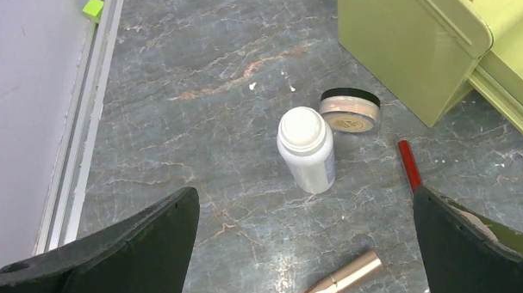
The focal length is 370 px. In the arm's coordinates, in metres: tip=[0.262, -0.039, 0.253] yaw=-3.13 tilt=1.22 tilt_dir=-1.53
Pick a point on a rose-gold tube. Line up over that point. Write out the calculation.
Rose-gold tube: pixel (344, 279)
Where the gripper would land: (327, 245)
Offset right in the picture ~ 0.017 m
Offset up in the picture ~ -0.033 m
Picture right, in the arm's axes = (cos(yaw), sin(yaw)) = (cos(-3.13), sin(-3.13)) = (-1.000, -0.012)
Picture up, in the arm's axes = (-sin(yaw), cos(yaw)) = (0.012, -1.000)
Move = offset right * picture right + offset up * picture up = 0.017 * (-1.000, -0.012) + (-0.033) * (0.012, -1.000) = (-0.017, 0.033) m
Goal = tip + move = (0.262, -0.039) + (-0.017, 0.033) = (0.245, -0.006) m
Distance to move = sqrt((-0.017)**2 + 0.033**2) = 0.037 m
Already lined up (within 0.02 m)? 0.037 >= 0.02, so no
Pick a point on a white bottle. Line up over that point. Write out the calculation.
White bottle: pixel (307, 148)
Where the gripper would land: (327, 245)
Offset right in the picture ~ -0.006 m
Offset up in the picture ~ 0.055 m
Picture right, in the arm's axes = (cos(yaw), sin(yaw)) = (cos(-3.13), sin(-3.13)) = (-1.000, -0.012)
Picture up, in the arm's axes = (-sin(yaw), cos(yaw)) = (0.012, -1.000)
Move = offset right * picture right + offset up * picture up = -0.006 * (-1.000, -0.012) + 0.055 * (0.012, -1.000) = (0.007, -0.055) m
Goal = tip + move = (0.262, -0.039) + (0.007, -0.055) = (0.269, -0.094) m
Distance to move = sqrt(0.007**2 + (-0.055)**2) = 0.055 m
Already lined up (within 0.02 m)? 0.055 >= 0.02, so no
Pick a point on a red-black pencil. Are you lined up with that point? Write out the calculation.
Red-black pencil: pixel (408, 163)
Where the gripper would land: (327, 245)
Offset right in the picture ~ 0.087 m
Offset up in the picture ~ 0.080 m
Picture right, in the arm's axes = (cos(yaw), sin(yaw)) = (cos(-3.13), sin(-3.13)) = (-1.000, -0.012)
Picture up, in the arm's axes = (-sin(yaw), cos(yaw)) = (0.012, -1.000)
Move = offset right * picture right + offset up * picture up = 0.087 * (-1.000, -0.012) + 0.080 * (0.012, -1.000) = (-0.086, -0.081) m
Goal = tip + move = (0.262, -0.039) + (-0.086, -0.081) = (0.176, -0.120) m
Distance to move = sqrt((-0.086)**2 + (-0.081)**2) = 0.118 m
Lined up (within 0.02 m)? 0.118 >= 0.02, so no
